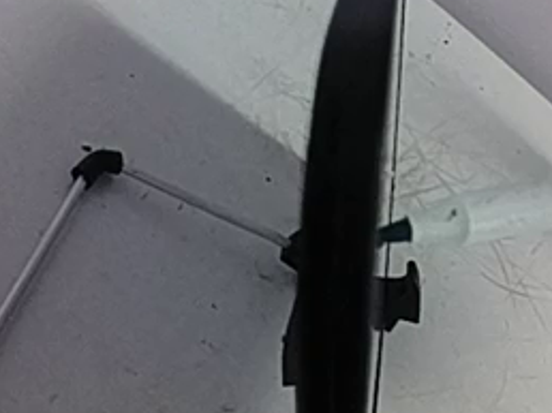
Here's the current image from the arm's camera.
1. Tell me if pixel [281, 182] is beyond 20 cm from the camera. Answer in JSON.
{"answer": true}
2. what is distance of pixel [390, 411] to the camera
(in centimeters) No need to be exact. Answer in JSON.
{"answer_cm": 32}
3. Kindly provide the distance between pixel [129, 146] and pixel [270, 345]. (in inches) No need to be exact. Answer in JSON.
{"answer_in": 5}
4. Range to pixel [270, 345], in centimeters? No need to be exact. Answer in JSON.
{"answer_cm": 31}
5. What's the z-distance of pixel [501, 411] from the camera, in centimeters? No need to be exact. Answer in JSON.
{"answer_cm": 36}
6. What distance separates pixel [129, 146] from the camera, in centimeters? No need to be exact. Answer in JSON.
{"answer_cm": 35}
